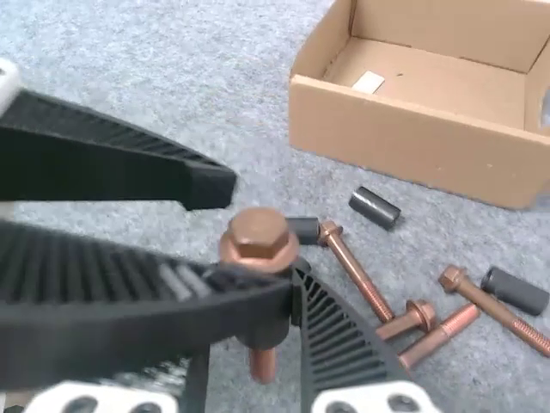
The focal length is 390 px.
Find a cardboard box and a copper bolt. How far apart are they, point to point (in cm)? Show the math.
Cardboard box: pixel (449, 124), depth ≈ 25.0 cm
Copper bolt: pixel (329, 234), depth ≈ 26.3 cm
Offset across the image ≈ 10.4 cm
Depth offset = 26.3 − 25.0 = 1.3 cm
Total distance = √(offset across the image² + depth offset²) = √(10.4² + 1.3²) = 10.5 cm
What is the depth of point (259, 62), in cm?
39.5
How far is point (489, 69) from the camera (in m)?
0.385
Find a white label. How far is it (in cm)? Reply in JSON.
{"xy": [369, 82], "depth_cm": 37.2}
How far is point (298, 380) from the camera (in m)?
0.222
